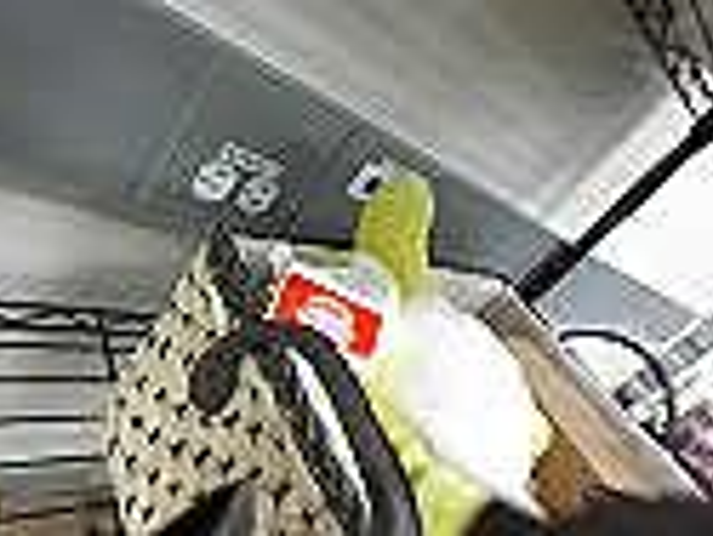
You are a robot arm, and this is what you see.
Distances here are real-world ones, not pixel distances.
* **the spot at pixel (x=88, y=344)–the spot at pixel (x=698, y=236) distance:** 103.4 cm
* **the spot at pixel (x=470, y=82) distance to camera:** 51.8 cm
* **the spot at pixel (x=151, y=265) camera range:** 47.1 cm
